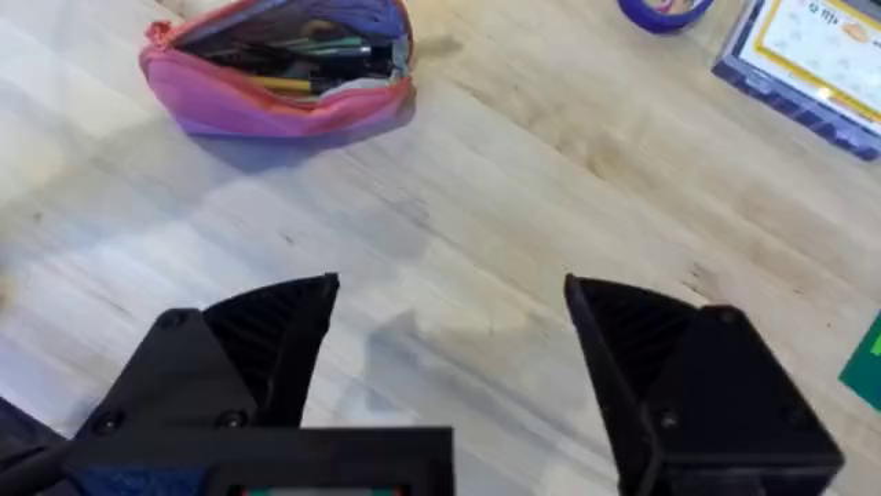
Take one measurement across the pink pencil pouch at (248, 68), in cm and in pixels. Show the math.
Physical size ≈ 21.7 cm
Opposite edges: (142, 68), (409, 68)
Size in the image = 409 − 142 = 267 px
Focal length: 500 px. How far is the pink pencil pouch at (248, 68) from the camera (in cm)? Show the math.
Distance from the camera = focal length × physical size / size in the image = 500 × 21.7 / 267 = 40.6 cm
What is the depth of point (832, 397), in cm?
48.0
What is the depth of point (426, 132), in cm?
48.4
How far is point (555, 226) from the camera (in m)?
0.482
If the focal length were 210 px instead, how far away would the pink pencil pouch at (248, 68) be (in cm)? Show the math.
Distance from the camera = focal length × physical size / size in the image = 210 × 21.7 / 267 = 17.1 cm
